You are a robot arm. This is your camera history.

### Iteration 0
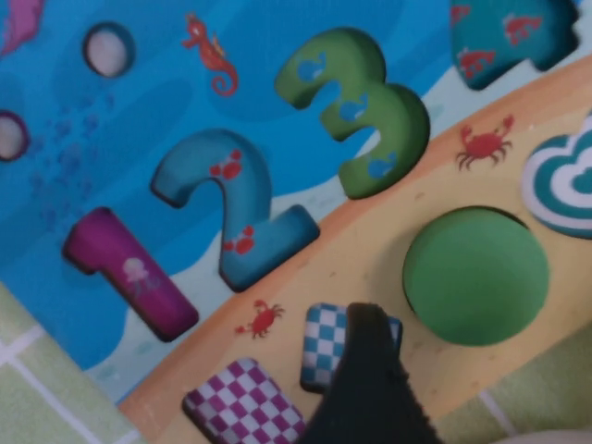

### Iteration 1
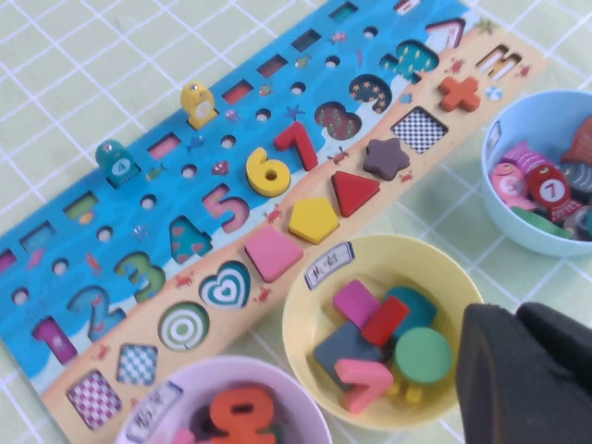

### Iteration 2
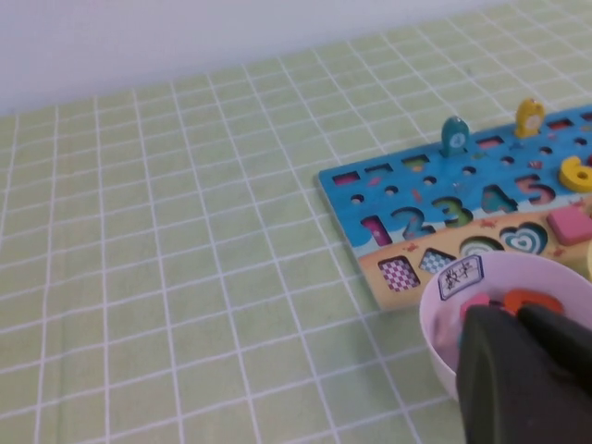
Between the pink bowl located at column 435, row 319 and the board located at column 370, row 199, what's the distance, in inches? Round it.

6 in

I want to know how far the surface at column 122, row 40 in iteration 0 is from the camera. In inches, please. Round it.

5 in

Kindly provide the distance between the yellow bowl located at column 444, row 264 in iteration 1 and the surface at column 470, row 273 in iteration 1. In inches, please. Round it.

2 in

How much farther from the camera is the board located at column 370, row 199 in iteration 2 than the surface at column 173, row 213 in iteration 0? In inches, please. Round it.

15 in

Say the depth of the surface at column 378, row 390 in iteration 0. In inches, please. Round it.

3 in

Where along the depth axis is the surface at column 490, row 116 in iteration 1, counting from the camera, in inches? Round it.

18 in

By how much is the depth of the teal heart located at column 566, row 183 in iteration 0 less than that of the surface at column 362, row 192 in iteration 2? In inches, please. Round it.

15 in

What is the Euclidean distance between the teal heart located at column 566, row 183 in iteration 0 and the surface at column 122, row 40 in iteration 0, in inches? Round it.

4 in

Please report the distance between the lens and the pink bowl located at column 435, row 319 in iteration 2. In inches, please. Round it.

16 in

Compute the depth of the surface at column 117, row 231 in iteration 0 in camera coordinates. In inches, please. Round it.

6 in

